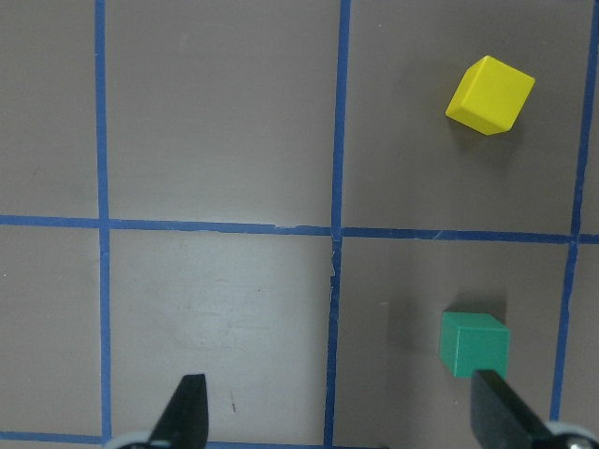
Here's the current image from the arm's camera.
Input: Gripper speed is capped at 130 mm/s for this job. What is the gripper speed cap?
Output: 130 mm/s
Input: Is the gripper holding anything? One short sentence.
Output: No, there is nothing between the gripper's fingers.
Input: Tell me the distance between the green block near column 474, row 343 and the yellow block near column 489, row 94. In cm, please. Format: JSON
Output: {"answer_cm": 22.5}
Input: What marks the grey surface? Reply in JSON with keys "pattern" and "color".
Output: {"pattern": "grid of straight lines", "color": "blue"}
Input: depth of the yellow block near column 489, row 94
In cm, please. Format: JSON
Output: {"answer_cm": 38.0}
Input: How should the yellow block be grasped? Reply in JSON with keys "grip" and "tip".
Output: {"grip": "pinch two opposite sides", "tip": "rotate the gripper to line up with the block's angled faces"}
Input: What's the range from the camera to the spot at pixel column 239, row 210? In cm, please. Format: JSON
Output: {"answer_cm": 44.4}
Input: How far away from the viewer does the green block near column 474, row 343 sit? In cm, please. Format: JSON
Output: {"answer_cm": 40.3}
